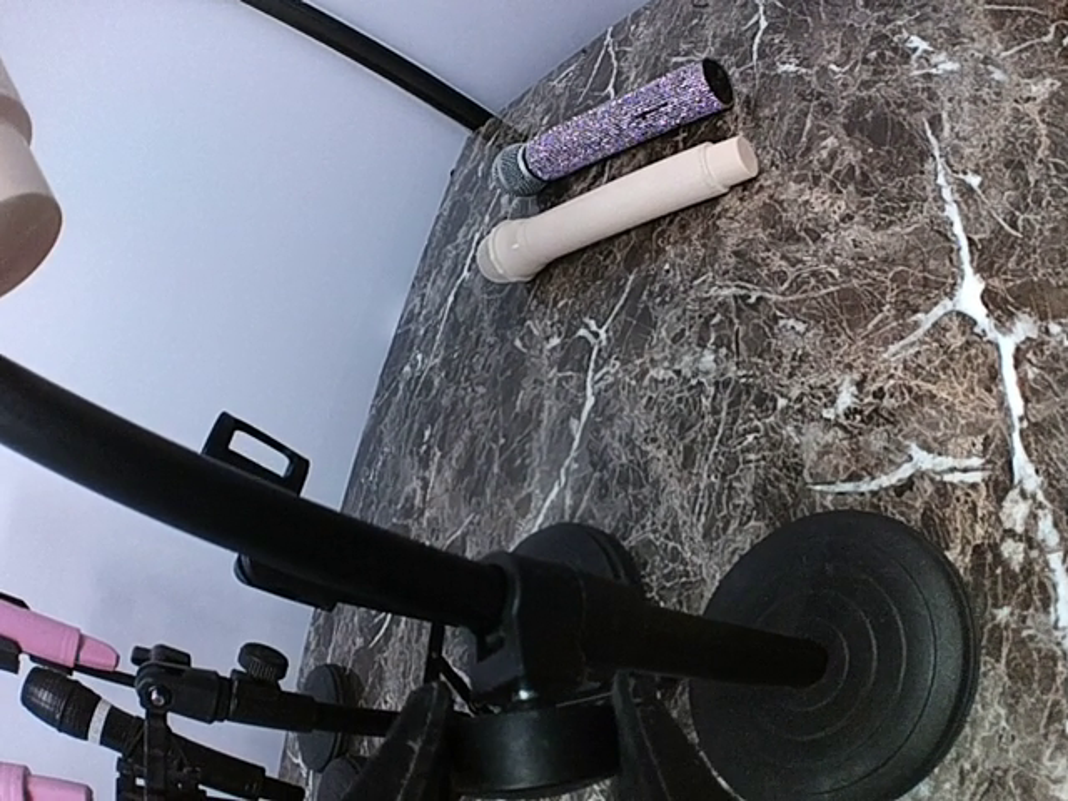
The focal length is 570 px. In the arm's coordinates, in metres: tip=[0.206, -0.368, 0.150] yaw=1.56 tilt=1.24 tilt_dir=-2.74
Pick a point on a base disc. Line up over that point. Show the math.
Base disc: at (855, 583)
Going straight down, the gripper lands at: (534, 706)
Gap right in the image ≈ 0.024 m
Gap up in the image ≈ 0.034 m
Image right, in the arm's axes = (cos(yaw), sin(yaw)) = (cos(1.56), sin(1.56)) = (0.011, 1.000)
Image up, in the arm's axes = (-sin(yaw), cos(yaw)) = (-1.000, 0.011)
Move = gap right * image right + gap up * image up = 0.024 * (0.011, 1.000) + 0.034 * (-1.000, 0.011) = (-0.034, 0.024) m
Goal = tip + move = (0.206, -0.368) + (-0.034, 0.024) = (0.172, -0.344) m
Distance to move = sqrt((-0.034)^2 + 0.024^2) = 0.042 m
Lined up already (within 0.02 m)? 0.042 >= 0.02, so no
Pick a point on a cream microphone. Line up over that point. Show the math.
Cream microphone: at (518, 249)
Going straight down, the gripper lands at: (534, 706)
Gap right in the image ≈ -0.122 m
Gap up in the image ≈ 0.319 m
Image right, in the arm's axes = (cos(yaw), sin(yaw)) = (cos(1.56), sin(1.56)) = (0.011, 1.000)
Image up, in the arm's axes = (-sin(yaw), cos(yaw)) = (-1.000, 0.011)
Move = gap right * image right + gap up * image up = -0.122 * (0.011, 1.000) + 0.319 * (-1.000, 0.011) = (-0.320, -0.118) m
Goal = tip + move = (0.206, -0.368) + (-0.320, -0.118) = (-0.114, -0.486) m
Distance to move = sqrt((-0.320)^2 + (-0.118)^2) = 0.341 m
Lined up already (within 0.02 m)? 0.341 >= 0.02, so no
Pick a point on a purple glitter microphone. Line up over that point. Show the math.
Purple glitter microphone: at (695, 90)
Going straight down, the gripper lands at: (534, 706)
Gap right in the image ≈ 0.046 m
Gap up in the image ≈ 0.330 m
Image right, in the arm's axes = (cos(yaw), sin(yaw)) = (cos(1.56), sin(1.56)) = (0.011, 1.000)
Image up, in the arm's axes = (-sin(yaw), cos(yaw)) = (-1.000, 0.011)
Move = gap right * image right + gap up * image up = 0.046 * (0.011, 1.000) + 0.330 * (-1.000, 0.011) = (-0.329, 0.050) m
Goal = tip + move = (0.206, -0.368) + (-0.329, 0.050) = (-0.123, -0.318) m
Distance to move = sqrt((-0.329)^2 + 0.050^2) = 0.333 m
Lined up already (within 0.02 m)? 0.333 >= 0.02, so no
